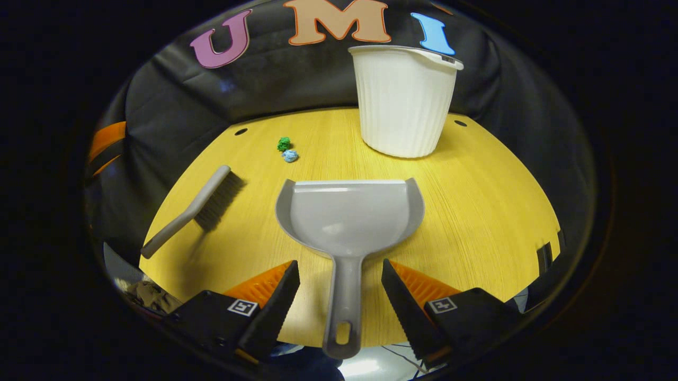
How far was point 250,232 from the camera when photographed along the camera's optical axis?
0.742 ft

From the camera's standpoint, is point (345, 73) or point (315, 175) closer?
point (315, 175)

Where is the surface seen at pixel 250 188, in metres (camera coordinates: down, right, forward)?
(-0.015, -0.171, 0.294)

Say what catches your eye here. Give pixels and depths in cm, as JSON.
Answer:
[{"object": "green scrap", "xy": [284, 143], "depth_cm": 36.0}, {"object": "dustpan", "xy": [349, 217], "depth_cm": 23.3}, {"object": "garbage bin", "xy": [402, 100], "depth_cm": 21.4}]

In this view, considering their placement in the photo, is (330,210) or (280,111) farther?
(280,111)

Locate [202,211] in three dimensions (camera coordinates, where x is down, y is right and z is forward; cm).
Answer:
(3.3, -24.4, 22.7)

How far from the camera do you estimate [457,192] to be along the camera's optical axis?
24.4 cm

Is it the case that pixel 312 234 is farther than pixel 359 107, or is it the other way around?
pixel 359 107

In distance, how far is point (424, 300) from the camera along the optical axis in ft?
0.243

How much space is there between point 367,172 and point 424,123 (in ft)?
0.474

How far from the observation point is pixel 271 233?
22.4 cm

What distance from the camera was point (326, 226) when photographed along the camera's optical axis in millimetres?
226

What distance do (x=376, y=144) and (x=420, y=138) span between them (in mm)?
89

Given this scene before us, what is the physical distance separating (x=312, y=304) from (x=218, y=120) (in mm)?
786

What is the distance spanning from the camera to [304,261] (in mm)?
193

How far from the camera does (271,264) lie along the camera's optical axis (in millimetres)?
190

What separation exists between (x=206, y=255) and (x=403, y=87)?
43.3cm

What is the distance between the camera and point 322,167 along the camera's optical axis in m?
0.317
